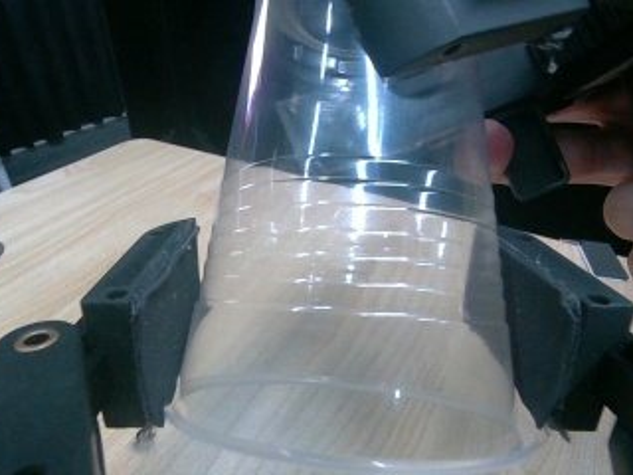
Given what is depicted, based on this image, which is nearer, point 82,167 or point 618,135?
point 618,135

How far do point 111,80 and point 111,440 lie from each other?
244.9 cm

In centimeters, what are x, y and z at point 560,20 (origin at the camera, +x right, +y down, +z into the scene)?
(4.2, -3.8, 7.6)

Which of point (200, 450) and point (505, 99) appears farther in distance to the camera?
point (200, 450)

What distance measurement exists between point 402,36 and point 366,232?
1.26 inches

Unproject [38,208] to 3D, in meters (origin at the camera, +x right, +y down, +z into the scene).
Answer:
(-0.254, -0.026, 0.377)

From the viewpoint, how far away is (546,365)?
74mm

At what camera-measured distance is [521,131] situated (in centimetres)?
13.9

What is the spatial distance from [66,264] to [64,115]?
7.080 ft

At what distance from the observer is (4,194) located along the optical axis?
39.7 cm

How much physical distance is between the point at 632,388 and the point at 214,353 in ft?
0.204

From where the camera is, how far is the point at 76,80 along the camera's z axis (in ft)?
6.784

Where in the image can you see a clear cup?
[351,297]

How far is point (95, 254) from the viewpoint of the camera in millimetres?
322

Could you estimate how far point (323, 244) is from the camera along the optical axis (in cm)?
7.5

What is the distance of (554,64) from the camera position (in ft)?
0.453

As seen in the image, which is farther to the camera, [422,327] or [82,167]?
[82,167]

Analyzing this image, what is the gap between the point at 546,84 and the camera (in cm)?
13.6
